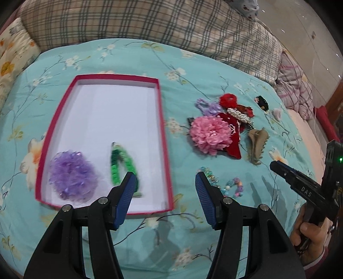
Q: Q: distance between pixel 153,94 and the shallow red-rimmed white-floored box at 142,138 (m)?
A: 0.127 metres
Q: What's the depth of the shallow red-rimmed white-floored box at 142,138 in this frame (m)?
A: 0.240 metres
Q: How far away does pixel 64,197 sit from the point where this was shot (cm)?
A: 14.5 centimetres
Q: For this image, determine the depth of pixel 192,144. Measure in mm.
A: 270 millimetres
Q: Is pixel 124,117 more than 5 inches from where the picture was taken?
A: yes
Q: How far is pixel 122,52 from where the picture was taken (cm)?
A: 32.5 centimetres
